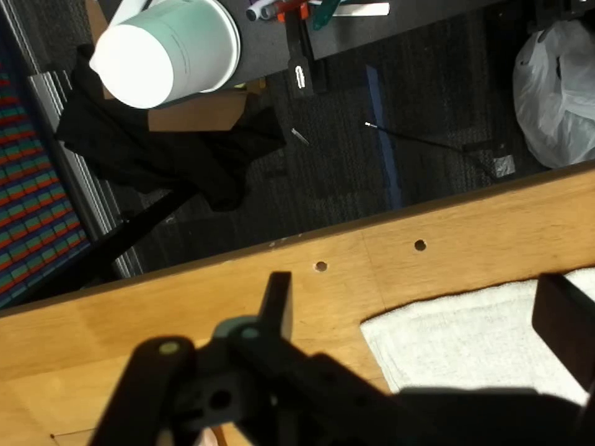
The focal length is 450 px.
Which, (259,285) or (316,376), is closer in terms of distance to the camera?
(316,376)

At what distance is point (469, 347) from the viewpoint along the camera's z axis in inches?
14.57

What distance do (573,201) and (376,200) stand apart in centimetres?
96.5

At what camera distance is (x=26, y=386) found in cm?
48.0

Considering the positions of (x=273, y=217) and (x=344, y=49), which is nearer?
(x=344, y=49)

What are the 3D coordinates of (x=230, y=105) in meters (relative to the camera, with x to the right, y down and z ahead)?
(-0.145, -0.256, 1.004)

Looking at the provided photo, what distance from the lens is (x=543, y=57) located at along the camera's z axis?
34.66 inches

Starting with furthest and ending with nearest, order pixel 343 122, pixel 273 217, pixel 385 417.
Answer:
pixel 273 217 > pixel 343 122 > pixel 385 417

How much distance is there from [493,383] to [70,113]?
1.149 meters

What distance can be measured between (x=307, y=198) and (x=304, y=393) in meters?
1.228

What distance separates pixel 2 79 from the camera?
112.8cm

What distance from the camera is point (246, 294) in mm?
391

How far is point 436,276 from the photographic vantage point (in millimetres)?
352

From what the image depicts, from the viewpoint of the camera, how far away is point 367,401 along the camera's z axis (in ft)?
0.274

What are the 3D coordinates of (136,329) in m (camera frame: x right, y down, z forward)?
(-0.146, 0.097, 0.426)

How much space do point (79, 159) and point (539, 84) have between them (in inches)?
46.16

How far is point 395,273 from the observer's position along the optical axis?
0.358 meters

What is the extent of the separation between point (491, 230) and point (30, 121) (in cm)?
119.2

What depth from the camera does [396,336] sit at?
378 millimetres

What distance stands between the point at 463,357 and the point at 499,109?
0.930 meters

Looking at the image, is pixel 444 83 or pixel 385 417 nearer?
pixel 385 417

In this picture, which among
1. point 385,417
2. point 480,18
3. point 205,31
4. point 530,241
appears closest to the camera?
point 385,417

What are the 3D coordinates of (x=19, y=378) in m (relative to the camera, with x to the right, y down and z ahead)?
(-0.277, 0.157, 0.477)
